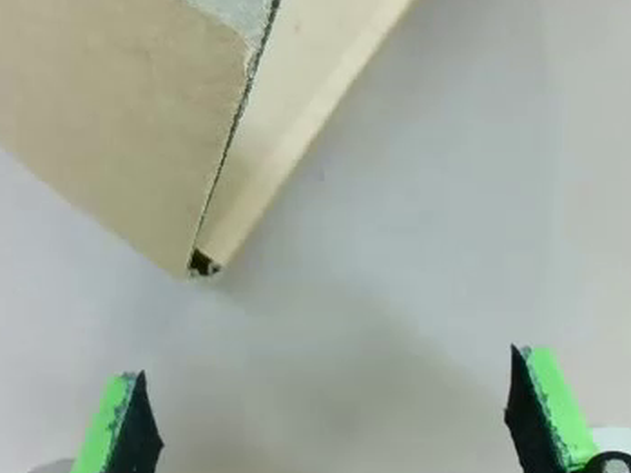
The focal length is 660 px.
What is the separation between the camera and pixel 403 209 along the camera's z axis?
0.259m

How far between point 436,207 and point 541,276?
54 mm

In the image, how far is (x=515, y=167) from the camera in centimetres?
26.7

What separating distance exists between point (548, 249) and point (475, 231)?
3.4 centimetres

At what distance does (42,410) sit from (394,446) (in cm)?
13.8

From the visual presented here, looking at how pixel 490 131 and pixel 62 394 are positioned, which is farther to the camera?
pixel 490 131

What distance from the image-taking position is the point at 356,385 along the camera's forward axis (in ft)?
0.822

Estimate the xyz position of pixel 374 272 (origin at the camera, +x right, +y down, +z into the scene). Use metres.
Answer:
(0.023, 0.014, 0.255)

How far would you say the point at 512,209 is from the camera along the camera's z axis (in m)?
0.265

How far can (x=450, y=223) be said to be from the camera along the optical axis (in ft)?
0.857

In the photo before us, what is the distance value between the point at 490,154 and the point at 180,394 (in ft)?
0.515

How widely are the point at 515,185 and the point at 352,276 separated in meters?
0.079

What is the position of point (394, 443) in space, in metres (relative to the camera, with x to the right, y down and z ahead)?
(0.031, 0.082, 0.250)

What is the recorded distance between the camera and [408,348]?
0.254 meters

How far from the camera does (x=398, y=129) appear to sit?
261 millimetres

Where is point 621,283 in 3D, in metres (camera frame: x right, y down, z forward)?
(0.135, 0.021, 0.270)

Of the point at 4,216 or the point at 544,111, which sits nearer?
the point at 4,216

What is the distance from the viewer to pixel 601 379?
0.264 meters

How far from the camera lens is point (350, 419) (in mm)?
249

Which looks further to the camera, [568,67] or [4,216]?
[568,67]

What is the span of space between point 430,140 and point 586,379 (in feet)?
0.403
